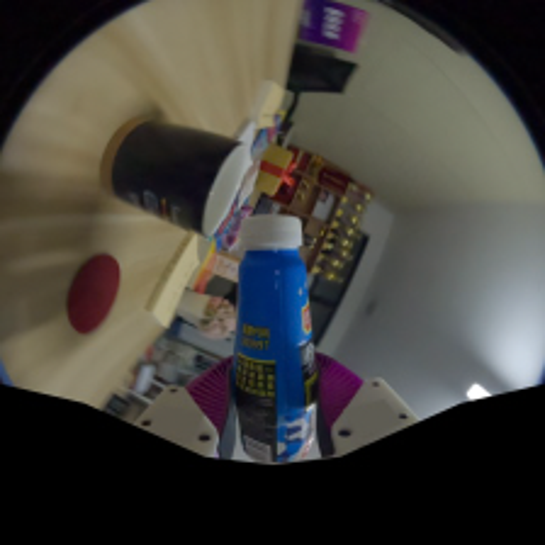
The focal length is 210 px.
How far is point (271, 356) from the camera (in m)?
0.10
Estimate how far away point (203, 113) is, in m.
0.22
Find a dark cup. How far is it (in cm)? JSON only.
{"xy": [190, 178], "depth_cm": 12.9}
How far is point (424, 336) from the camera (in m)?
1.95
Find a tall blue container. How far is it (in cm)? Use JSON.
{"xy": [276, 375], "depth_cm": 9.8}
